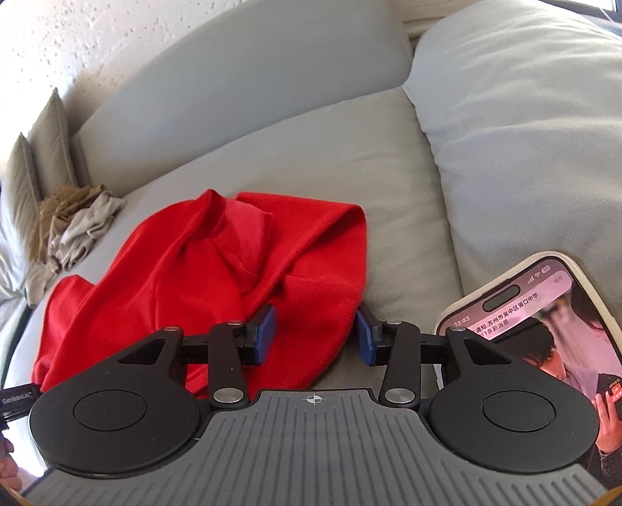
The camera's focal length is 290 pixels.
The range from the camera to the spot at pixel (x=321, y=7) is 0.350 m.
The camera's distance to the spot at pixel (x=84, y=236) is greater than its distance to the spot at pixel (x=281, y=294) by 0.280 m.
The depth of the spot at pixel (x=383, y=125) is 0.310 m.
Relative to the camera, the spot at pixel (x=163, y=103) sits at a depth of 0.488 m.
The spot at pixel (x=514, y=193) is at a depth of 0.137 m.
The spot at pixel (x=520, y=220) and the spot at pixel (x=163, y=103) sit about 0.628 m from each other.
